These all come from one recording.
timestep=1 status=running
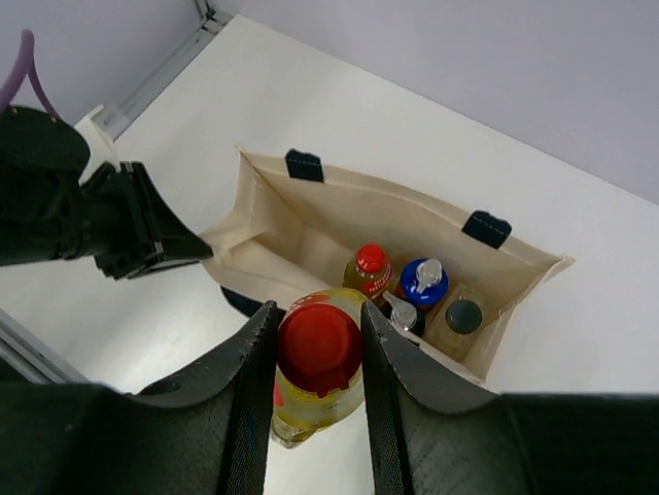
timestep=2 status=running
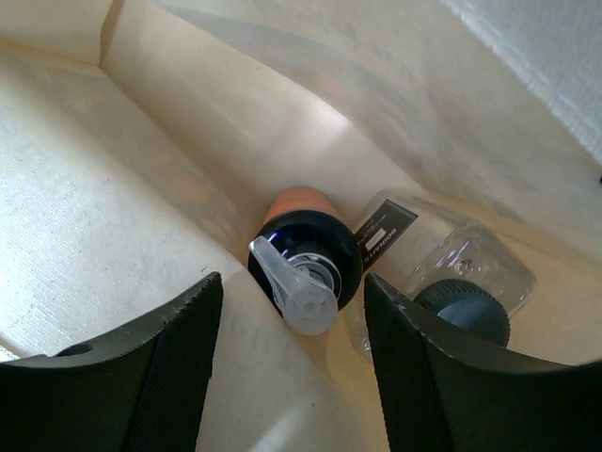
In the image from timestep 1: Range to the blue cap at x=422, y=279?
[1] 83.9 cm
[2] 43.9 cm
2
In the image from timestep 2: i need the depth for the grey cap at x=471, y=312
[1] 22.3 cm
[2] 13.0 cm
2
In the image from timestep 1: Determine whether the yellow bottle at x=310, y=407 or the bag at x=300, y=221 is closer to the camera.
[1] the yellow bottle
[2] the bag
1
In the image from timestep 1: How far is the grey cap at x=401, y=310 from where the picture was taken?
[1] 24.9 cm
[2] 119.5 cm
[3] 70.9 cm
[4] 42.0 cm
4
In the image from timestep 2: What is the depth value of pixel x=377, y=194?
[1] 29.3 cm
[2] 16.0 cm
1
